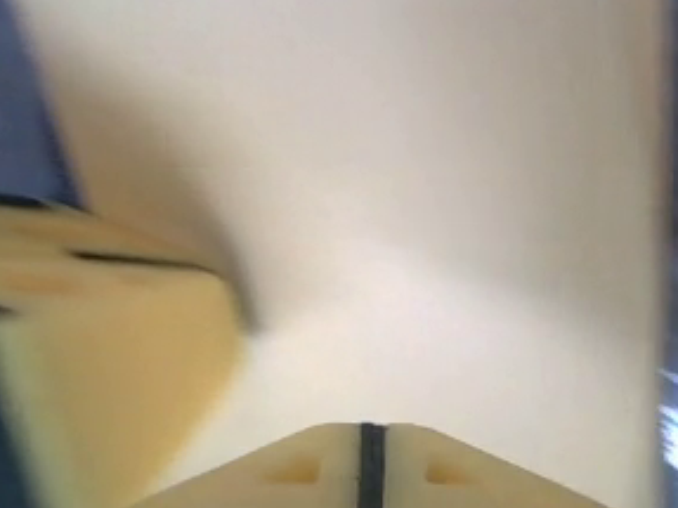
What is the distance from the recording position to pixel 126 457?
119mm

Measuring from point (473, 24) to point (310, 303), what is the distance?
0.05 meters

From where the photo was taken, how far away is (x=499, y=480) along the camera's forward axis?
0.08m

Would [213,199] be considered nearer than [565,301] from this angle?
No

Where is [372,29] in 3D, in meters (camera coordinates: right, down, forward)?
(0.004, -0.027, 0.109)

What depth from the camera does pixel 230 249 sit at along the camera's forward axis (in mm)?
137

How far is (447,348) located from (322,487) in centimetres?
4.4

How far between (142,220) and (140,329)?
0.101 ft

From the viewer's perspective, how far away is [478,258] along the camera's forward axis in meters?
0.11

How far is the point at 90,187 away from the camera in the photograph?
0.496 ft

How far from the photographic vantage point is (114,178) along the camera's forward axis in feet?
0.48

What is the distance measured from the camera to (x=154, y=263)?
0.14 metres

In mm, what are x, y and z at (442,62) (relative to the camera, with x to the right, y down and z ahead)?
(12, -22, 106)

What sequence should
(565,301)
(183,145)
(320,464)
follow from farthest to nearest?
(183,145) → (565,301) → (320,464)

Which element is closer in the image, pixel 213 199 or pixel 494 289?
pixel 494 289

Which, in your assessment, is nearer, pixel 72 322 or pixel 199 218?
pixel 72 322

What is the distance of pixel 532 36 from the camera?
0.10 m

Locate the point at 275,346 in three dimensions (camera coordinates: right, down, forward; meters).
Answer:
(-0.009, 0.013, 0.140)

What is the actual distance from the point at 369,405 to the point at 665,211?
5.3cm

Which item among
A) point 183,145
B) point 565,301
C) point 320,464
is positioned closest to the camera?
point 320,464

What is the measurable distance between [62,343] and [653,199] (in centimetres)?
6.8

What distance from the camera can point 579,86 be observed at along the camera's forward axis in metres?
0.10

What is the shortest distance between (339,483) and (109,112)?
0.08 metres
